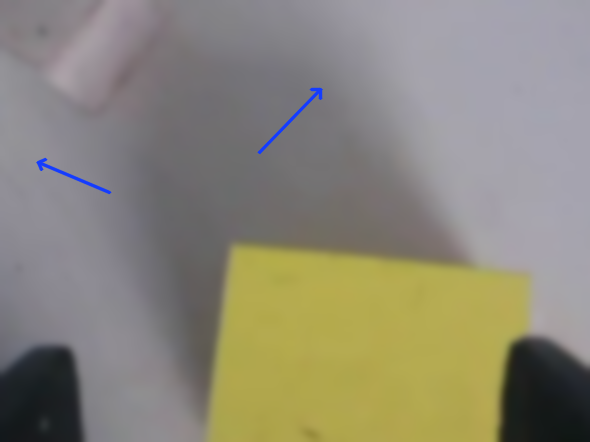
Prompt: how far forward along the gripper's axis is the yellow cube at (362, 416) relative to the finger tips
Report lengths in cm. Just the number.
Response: 3.8

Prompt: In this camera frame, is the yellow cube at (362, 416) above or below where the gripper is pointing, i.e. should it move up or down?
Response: down

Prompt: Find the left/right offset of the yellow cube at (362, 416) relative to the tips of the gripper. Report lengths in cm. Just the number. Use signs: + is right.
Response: 1.5

